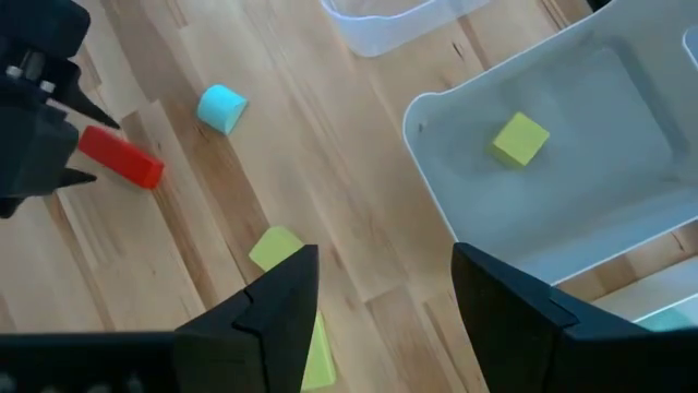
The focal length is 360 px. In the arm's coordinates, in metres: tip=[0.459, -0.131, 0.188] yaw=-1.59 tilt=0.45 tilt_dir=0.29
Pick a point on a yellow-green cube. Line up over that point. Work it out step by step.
Yellow-green cube: pixel (519, 140)
Going straight down, the gripper lands at: (401, 234)
Gap right in the picture ~ 0.089 m
Gap up in the picture ~ 0.072 m
Picture right, in the arm's axes = (cos(yaw), sin(yaw)) = (cos(-1.59), sin(-1.59)) = (-0.019, -1.000)
Picture up, in the arm's axes = (-sin(yaw), cos(yaw)) = (1.000, -0.019)
Move = gap right * picture right + gap up * picture up = 0.089 * (-0.019, -1.000) + 0.072 * (1.000, -0.019) = (0.070, -0.090) m
Goal = tip + move = (0.459, -0.131) + (0.070, -0.090) = (0.529, -0.221) m
Length of the move = sqrt(0.070**2 + (-0.090)**2) = 0.114 m
Lined up already (within 0.02 m)? 0.114 >= 0.02, so no
